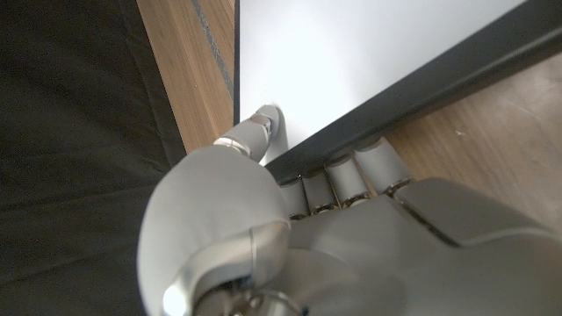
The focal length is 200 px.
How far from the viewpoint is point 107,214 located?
1.248 ft

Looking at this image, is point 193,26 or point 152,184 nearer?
point 193,26

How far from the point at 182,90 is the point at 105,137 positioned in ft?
0.61

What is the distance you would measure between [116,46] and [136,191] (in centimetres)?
36.8

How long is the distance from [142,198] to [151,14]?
1.484 ft

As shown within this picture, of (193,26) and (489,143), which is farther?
(193,26)

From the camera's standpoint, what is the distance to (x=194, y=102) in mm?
436

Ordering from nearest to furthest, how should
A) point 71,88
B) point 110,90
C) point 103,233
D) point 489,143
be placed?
point 489,143
point 103,233
point 71,88
point 110,90

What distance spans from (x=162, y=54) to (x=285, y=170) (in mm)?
572

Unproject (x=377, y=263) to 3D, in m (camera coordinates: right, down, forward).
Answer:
(0.028, 0.026, 0.054)

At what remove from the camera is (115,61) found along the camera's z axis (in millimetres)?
495

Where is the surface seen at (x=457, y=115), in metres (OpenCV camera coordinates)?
(0.135, -0.033, 0.147)

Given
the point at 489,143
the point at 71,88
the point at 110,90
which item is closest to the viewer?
the point at 489,143

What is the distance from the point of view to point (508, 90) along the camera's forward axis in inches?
5.03

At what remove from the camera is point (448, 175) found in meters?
0.16

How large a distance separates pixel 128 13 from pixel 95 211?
1.729 feet

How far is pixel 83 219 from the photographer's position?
1.174ft

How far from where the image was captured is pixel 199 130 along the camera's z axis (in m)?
0.44

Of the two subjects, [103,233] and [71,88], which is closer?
[103,233]

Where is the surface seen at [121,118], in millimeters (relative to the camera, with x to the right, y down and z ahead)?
(-362, -95, 457)

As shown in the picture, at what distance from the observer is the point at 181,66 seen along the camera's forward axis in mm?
453

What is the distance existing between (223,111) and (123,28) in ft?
1.46

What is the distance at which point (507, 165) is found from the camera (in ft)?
0.44
